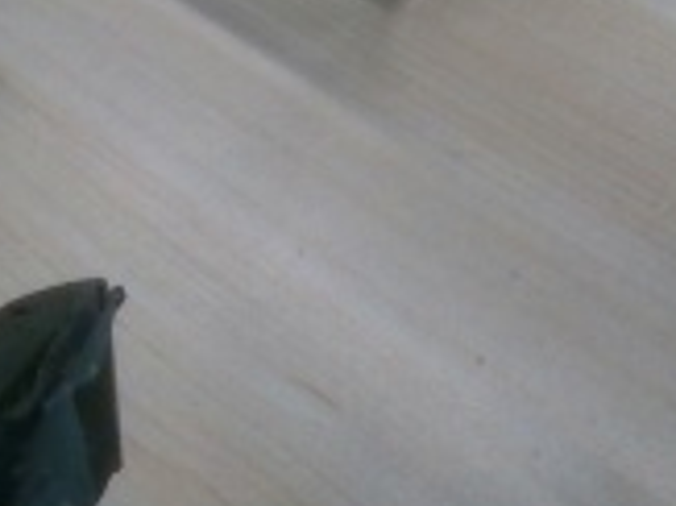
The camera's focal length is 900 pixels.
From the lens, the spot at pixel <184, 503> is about 5in away.
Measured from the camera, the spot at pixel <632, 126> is 6in away.
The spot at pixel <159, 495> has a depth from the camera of 5in.
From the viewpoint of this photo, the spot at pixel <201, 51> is 6in away.
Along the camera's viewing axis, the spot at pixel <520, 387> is 5in out.
